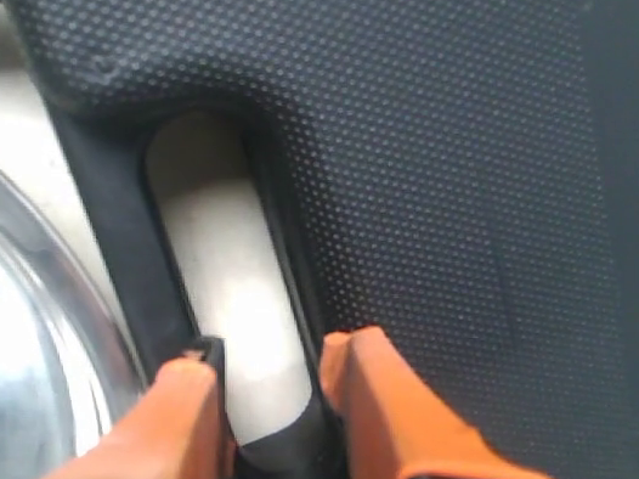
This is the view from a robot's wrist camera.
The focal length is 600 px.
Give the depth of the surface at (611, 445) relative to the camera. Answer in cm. Roughly 16.5cm
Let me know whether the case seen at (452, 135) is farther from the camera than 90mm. Yes
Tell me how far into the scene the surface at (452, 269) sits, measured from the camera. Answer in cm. Roughly 13.6cm
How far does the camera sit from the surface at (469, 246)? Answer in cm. Roughly 13.5cm
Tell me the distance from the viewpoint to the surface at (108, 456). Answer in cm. Roughly 7.4cm
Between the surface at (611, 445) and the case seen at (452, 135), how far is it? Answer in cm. Roughly 9.7cm
